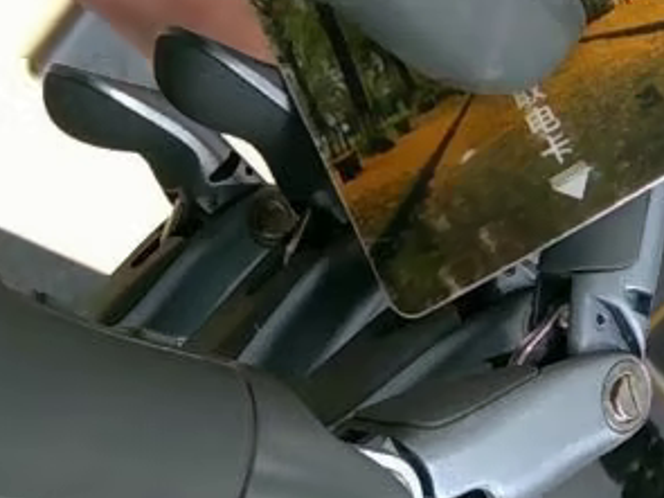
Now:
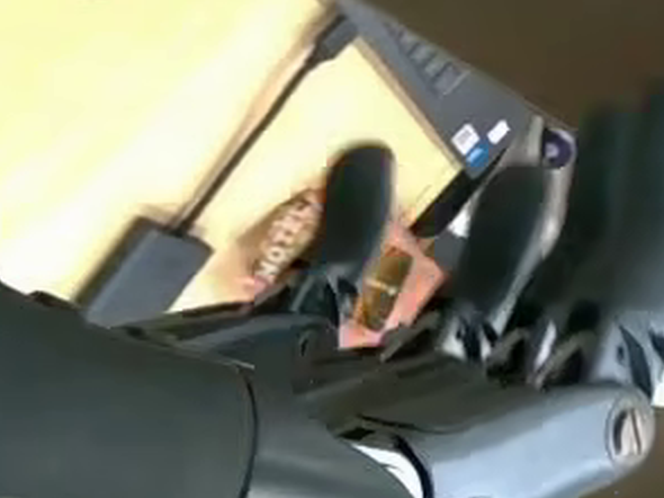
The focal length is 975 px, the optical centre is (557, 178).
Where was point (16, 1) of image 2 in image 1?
out of view
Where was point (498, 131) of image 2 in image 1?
out of view
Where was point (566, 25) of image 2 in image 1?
out of view
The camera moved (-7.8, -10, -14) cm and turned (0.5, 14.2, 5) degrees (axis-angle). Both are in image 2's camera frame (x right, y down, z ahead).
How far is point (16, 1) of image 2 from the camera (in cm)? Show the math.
In image 1: out of view, so can't triangulate
Depth ≈ 39.7 cm
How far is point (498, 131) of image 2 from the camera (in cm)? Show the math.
In image 1: out of view, so can't triangulate
Depth ≈ 69.5 cm
